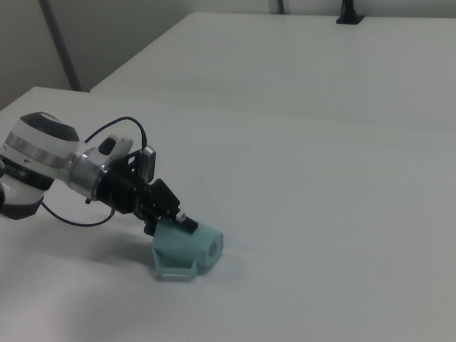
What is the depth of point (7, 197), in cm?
91.0
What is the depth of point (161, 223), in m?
1.018
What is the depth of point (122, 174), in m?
1.011
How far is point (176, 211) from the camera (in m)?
1.000
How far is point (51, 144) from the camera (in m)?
0.942
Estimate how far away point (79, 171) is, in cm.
100.8
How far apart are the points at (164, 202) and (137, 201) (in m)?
0.064
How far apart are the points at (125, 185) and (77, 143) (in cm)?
11.5
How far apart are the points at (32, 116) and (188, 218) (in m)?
0.310
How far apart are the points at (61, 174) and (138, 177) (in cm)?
13.9
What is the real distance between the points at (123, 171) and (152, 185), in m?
0.078
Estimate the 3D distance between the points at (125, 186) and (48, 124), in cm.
16.3
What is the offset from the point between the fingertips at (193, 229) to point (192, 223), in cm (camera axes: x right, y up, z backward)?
-0.1, 1.0, 0.4
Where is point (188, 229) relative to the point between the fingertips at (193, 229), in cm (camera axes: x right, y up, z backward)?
-0.7, 0.2, 1.4
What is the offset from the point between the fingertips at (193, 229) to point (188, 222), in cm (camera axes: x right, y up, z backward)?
-0.8, 1.3, 1.4
